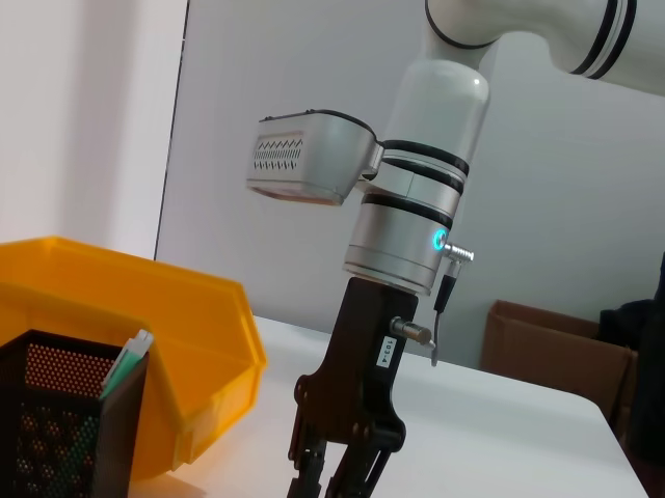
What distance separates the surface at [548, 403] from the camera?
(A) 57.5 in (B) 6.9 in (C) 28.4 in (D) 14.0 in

(C)

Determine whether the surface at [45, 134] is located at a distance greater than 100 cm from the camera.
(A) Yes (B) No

(B)

